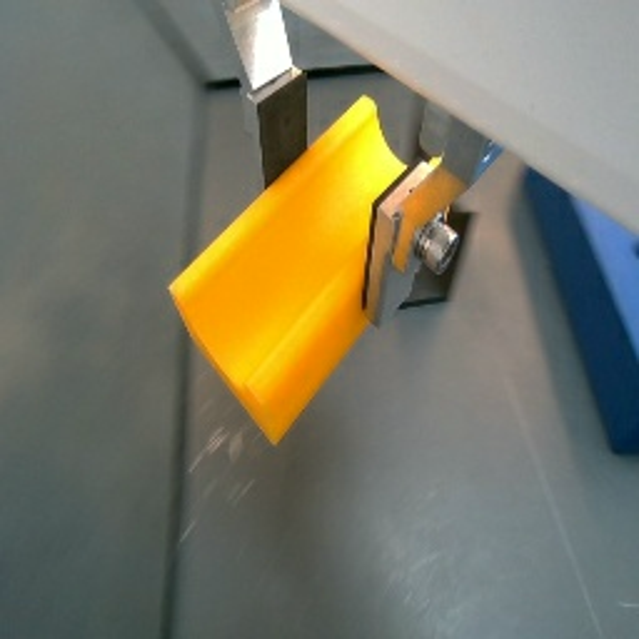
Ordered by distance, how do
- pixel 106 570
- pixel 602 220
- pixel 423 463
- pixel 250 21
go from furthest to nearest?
1. pixel 602 220
2. pixel 423 463
3. pixel 106 570
4. pixel 250 21

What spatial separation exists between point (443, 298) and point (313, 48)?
1.010ft

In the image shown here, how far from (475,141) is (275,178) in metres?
0.083

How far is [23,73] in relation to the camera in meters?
0.305

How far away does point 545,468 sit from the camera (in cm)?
26.5

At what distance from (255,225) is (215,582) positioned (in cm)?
17.9

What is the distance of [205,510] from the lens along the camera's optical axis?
260 mm

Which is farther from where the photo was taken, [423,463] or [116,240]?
[116,240]

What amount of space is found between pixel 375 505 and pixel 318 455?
0.152 ft

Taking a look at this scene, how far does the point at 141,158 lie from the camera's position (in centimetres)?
36.0

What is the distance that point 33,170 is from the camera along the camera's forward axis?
0.277 meters

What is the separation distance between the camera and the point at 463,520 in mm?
252

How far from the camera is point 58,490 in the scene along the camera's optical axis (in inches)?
8.30

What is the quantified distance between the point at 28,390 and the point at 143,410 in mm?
66

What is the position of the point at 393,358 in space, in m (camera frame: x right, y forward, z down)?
(0.064, 0.309, 0.023)

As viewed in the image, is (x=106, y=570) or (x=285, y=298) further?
(x=106, y=570)

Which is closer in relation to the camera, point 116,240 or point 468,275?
point 116,240

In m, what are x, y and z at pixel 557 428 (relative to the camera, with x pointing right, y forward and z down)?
(0.177, 0.278, 0.059)

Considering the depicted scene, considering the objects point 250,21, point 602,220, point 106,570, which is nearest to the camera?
point 250,21

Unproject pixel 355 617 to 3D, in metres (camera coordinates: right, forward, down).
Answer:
(0.026, 0.229, 0.133)

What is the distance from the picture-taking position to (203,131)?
454mm

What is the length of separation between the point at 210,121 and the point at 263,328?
0.382m

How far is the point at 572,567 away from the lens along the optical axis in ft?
0.777
